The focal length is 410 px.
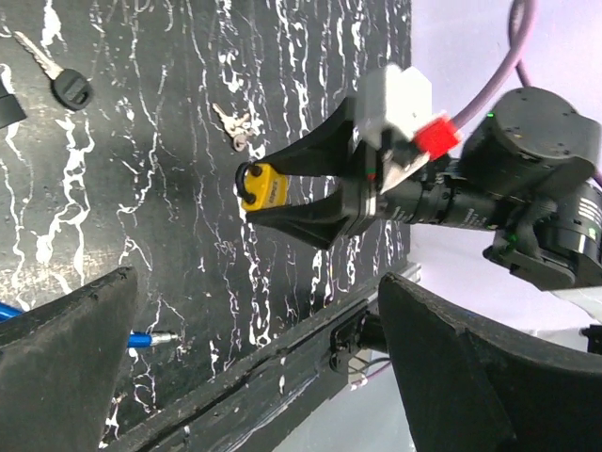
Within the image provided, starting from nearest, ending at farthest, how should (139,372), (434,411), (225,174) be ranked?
(434,411) < (139,372) < (225,174)

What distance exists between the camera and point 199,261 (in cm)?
41.4

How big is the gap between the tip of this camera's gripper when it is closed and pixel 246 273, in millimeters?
334

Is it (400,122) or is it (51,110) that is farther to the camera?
(51,110)

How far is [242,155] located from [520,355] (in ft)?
1.33

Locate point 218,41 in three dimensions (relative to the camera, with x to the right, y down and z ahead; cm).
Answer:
(-8.5, -18.9, 41.3)

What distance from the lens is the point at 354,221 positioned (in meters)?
0.30

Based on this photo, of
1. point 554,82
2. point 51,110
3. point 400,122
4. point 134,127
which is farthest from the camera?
point 554,82

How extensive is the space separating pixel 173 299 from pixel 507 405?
0.36 meters

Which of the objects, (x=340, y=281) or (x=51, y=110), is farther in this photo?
(x=340, y=281)

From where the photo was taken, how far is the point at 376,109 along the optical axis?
241 mm

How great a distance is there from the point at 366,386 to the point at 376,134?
0.65 m

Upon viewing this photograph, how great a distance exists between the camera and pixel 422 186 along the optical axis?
0.31 metres

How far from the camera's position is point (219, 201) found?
430mm

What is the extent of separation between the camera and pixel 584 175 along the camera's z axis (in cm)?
26.9

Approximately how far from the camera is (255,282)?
491 mm

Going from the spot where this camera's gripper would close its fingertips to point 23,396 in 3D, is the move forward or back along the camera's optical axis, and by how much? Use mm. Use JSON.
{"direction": "back", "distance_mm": 74}

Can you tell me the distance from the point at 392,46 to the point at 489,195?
550 mm

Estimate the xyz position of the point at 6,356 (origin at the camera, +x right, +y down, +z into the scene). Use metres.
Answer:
(-0.054, 0.024, 0.069)

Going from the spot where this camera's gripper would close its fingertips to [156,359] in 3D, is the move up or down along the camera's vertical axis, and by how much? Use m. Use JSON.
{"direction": "down", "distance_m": 0.109}

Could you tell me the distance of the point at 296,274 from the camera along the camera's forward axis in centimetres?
56.3

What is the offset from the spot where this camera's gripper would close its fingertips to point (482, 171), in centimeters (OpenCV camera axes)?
(14.0, -5.6, 14.2)

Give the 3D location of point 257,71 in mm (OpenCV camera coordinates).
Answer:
(-51, -177, 464)

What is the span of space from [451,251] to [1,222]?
84.3 cm

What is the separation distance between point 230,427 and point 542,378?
481mm

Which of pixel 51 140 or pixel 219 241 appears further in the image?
pixel 219 241

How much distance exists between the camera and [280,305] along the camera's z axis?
538 millimetres
